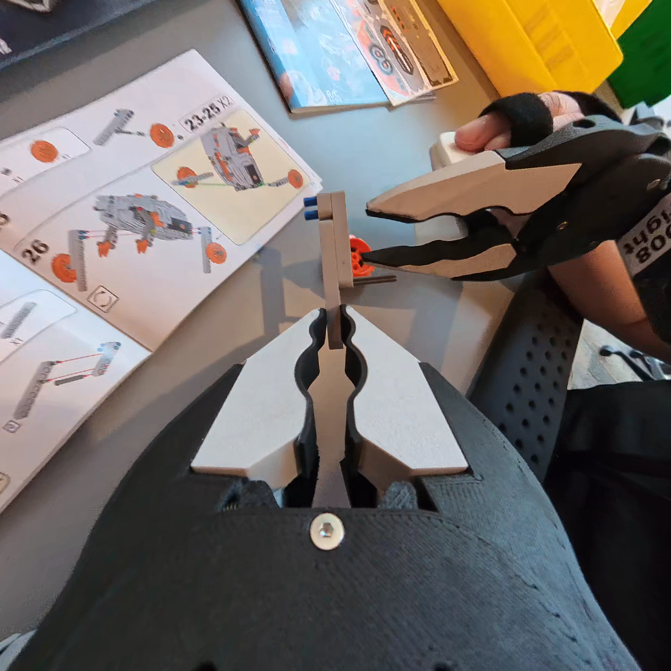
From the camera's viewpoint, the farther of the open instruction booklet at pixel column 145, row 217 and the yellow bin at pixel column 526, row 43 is the yellow bin.
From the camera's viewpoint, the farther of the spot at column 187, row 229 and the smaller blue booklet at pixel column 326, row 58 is the smaller blue booklet at pixel column 326, row 58.
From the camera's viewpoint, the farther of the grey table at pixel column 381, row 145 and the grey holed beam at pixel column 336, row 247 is the grey table.
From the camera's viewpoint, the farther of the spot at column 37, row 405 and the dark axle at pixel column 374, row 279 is the dark axle at pixel column 374, row 279.
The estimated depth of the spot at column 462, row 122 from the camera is 33 centimeters.
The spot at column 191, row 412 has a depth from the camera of 8 centimeters.
